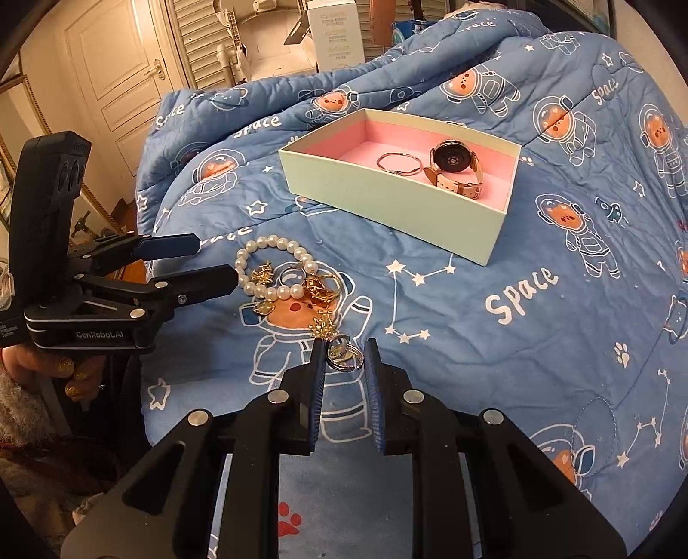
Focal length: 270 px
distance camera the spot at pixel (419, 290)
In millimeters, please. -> It's roughly 168 millimeters from the lens.
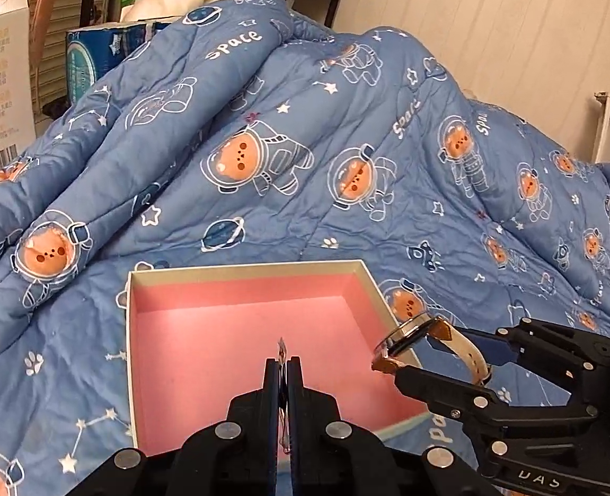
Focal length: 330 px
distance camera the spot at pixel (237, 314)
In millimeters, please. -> It's roughly 268 millimeters from the lens.
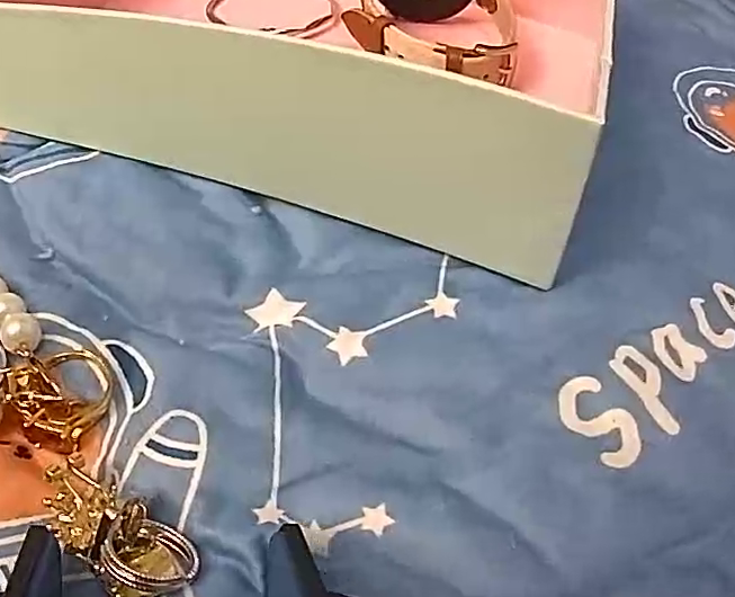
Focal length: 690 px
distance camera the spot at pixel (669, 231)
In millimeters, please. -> It's roughly 183 millimeters from the lens.
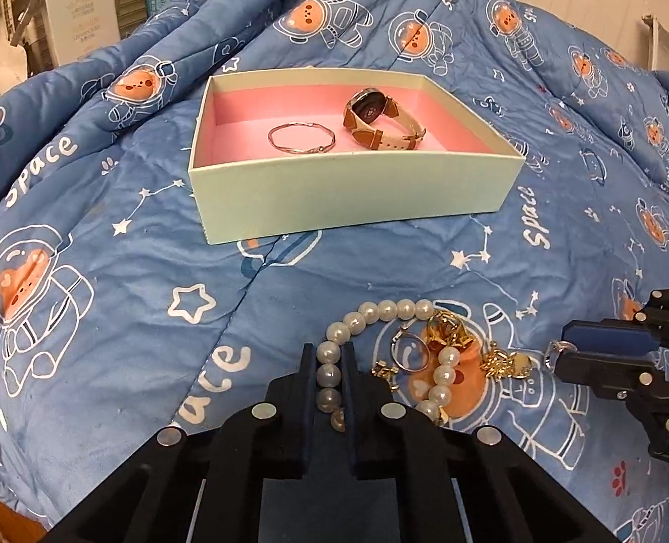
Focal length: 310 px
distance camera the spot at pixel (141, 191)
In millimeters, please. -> It's roughly 170 millimeters from the lens.
